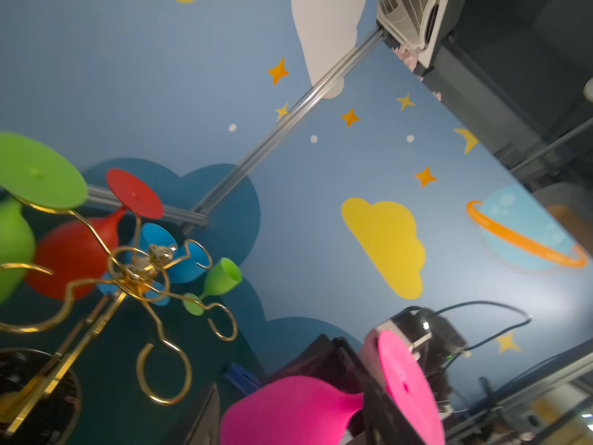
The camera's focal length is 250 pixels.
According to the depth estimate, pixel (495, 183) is seventy-four centimetres from the camera.
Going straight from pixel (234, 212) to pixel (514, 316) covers ninety-three centimetres.
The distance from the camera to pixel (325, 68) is eighty-five centimetres.
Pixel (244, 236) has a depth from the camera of ninety-three centimetres.
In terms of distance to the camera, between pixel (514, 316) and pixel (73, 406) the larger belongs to pixel (514, 316).
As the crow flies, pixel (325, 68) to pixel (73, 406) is ninety-seven centimetres.
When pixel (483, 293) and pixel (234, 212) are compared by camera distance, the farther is pixel (234, 212).
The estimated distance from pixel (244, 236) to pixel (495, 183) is eighty centimetres.
